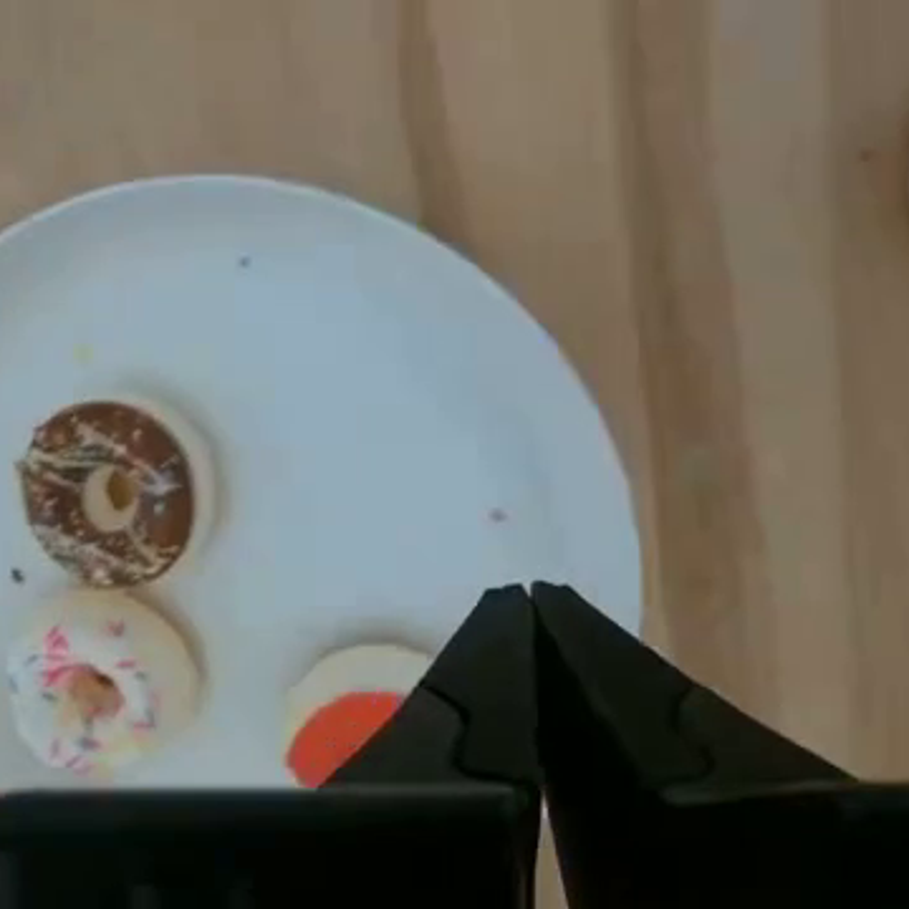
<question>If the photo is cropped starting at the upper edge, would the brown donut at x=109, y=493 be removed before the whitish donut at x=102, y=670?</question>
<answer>yes</answer>
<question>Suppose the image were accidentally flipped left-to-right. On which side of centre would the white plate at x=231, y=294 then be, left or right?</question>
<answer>right</answer>
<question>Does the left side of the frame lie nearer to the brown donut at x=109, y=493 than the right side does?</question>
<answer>yes</answer>
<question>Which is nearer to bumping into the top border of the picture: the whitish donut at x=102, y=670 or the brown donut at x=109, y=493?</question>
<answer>the brown donut</answer>
